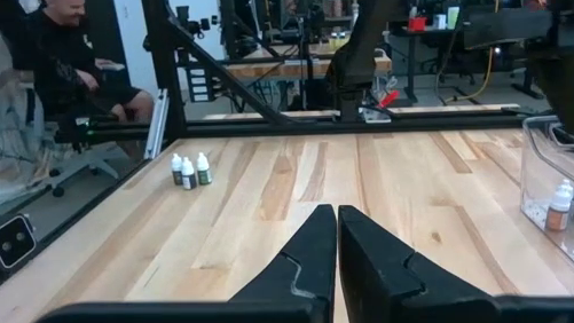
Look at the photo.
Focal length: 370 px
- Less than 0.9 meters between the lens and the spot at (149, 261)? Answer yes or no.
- Yes.
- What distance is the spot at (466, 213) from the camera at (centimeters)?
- About 43.9 centimeters.
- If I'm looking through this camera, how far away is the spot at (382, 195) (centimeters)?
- About 50.1 centimeters.
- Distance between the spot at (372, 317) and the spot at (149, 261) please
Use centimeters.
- About 37.7 centimeters.
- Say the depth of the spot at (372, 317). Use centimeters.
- About 7.3 centimeters.
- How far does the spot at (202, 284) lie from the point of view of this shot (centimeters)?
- About 36.4 centimeters.
